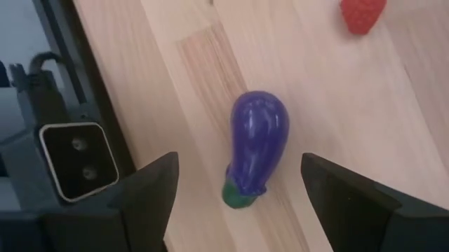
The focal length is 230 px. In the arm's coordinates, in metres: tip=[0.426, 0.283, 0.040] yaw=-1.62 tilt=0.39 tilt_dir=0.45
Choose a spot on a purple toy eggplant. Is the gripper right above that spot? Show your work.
Purple toy eggplant: pixel (259, 116)
Where the gripper would land: (249, 157)
Error right in the image ≈ 0.006 m
Error up in the image ≈ 0.023 m
Image right, in the arm's axes = (cos(yaw), sin(yaw)) = (cos(-1.62), sin(-1.62)) = (-0.049, -0.999)
Image up, in the arm's axes = (-sin(yaw), cos(yaw)) = (0.999, -0.049)
Move = error right × image right + error up × image up = 0.006 × (-0.049, -0.999) + 0.023 × (0.999, -0.049) = (0.023, -0.007) m
New position = tip + move = (0.426, 0.283) + (0.023, -0.007) = (0.449, 0.276) m
Length of the move = √(0.023² + (-0.007)²) = 0.024 m
Lined up (within 0.02 m)? 0.024 ≥ 0.02, so no
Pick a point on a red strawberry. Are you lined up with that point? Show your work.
Red strawberry: pixel (362, 10)
Where the gripper would land: (249, 157)
Error right in the image ≈ 0.063 m
Error up in the image ≈ 0.084 m
Image right, in the arm's axes = (cos(yaw), sin(yaw)) = (cos(-1.62), sin(-1.62)) = (-0.049, -0.999)
Image up, in the arm's axes = (-sin(yaw), cos(yaw)) = (0.999, -0.049)
Move = error right × image right + error up × image up = 0.063 × (-0.049, -0.999) + 0.084 × (0.999, -0.049) = (0.081, -0.067) m
New position = tip + move = (0.426, 0.283) + (0.081, -0.067) = (0.507, 0.216) m
Length of the move = √(0.081² + (-0.067)²) = 0.105 m
Lined up (within 0.02 m)? 0.105 ≥ 0.02, so no
